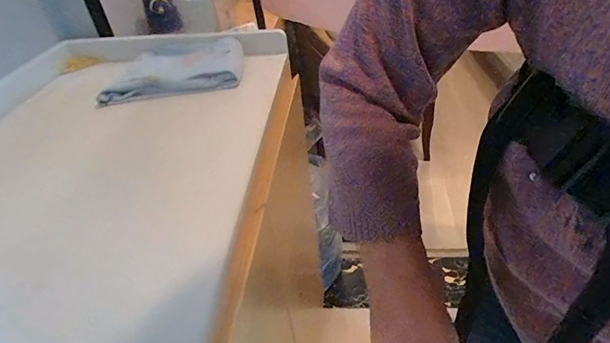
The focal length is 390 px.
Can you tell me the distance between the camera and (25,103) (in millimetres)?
567

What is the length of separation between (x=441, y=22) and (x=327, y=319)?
94.7 centimetres

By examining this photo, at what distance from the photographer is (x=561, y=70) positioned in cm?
20.3

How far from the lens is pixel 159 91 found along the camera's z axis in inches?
22.81

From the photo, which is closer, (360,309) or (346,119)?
(346,119)

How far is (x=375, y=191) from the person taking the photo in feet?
0.90

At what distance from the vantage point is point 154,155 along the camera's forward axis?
598mm

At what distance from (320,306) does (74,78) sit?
783 mm

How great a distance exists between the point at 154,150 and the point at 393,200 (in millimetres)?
430

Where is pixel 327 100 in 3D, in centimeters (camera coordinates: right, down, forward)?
(1.7, -5.3, 29.2)

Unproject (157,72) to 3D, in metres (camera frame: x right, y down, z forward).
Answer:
(-0.223, -0.150, 0.606)

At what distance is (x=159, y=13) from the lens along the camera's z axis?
0.70 meters

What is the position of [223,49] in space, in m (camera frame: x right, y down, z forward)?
(-0.131, -0.197, 0.638)

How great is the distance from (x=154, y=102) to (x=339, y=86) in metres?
0.38

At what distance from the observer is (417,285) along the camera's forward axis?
26.1cm

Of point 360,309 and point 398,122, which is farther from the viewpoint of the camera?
point 360,309

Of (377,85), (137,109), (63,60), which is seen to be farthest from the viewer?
(63,60)

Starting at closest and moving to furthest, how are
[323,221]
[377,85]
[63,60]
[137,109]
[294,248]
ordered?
[377,85]
[137,109]
[63,60]
[294,248]
[323,221]

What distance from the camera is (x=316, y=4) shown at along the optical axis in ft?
3.00

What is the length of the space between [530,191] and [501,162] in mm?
29

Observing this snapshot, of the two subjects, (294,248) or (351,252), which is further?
(351,252)

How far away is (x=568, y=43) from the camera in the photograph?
18.9 centimetres

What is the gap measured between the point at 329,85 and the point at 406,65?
0.193 feet
